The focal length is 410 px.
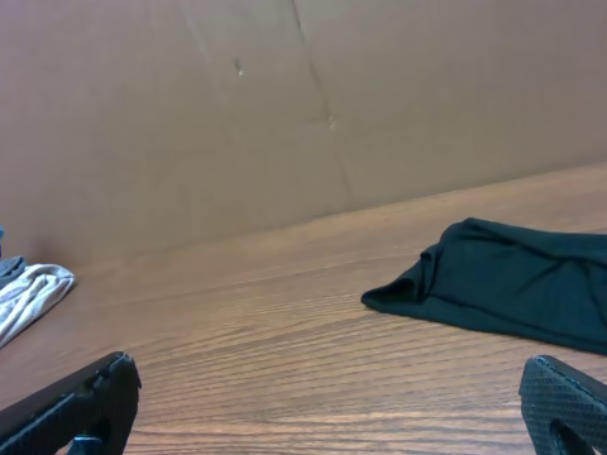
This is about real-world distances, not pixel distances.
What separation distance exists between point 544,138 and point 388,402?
0.443 m

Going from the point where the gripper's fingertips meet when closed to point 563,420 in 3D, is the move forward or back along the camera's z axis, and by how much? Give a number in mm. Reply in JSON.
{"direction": "back", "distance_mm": 19}

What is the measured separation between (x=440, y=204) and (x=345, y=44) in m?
0.253

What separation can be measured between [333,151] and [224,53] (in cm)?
20.3

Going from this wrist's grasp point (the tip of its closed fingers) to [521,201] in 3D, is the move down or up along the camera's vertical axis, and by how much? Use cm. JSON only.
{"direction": "up", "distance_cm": 6.8}

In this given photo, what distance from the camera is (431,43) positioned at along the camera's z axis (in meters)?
0.519

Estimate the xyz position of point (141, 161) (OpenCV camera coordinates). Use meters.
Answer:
(-0.260, -0.107, 0.676)

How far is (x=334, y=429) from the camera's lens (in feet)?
0.997

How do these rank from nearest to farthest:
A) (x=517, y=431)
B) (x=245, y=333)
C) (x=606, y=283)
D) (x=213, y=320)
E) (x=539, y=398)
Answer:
(x=539, y=398), (x=517, y=431), (x=606, y=283), (x=245, y=333), (x=213, y=320)

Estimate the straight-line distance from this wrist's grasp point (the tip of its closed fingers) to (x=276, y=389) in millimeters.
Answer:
286

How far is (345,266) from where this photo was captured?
0.506 m

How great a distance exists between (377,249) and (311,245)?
0.107m

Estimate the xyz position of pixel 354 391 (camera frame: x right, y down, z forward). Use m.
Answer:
(0.042, 0.132, 0.329)

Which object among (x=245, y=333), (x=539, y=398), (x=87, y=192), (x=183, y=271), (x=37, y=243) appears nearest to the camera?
(x=539, y=398)

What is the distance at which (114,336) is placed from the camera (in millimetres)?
531

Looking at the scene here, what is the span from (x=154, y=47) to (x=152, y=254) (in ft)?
1.154

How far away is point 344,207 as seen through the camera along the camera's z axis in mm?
655

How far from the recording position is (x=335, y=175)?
63.0 centimetres

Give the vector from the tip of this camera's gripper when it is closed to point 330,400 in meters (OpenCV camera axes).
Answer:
(0.016, 0.104, 0.234)

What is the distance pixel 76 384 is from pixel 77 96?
0.680 metres

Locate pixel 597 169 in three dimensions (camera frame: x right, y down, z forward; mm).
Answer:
(392, -77, 519)

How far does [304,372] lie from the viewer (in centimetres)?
36.6

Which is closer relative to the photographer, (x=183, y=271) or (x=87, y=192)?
(x=183, y=271)

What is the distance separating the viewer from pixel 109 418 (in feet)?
0.284

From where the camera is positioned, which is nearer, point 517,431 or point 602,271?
point 517,431

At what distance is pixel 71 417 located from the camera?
0.244ft

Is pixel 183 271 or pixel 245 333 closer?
pixel 245 333
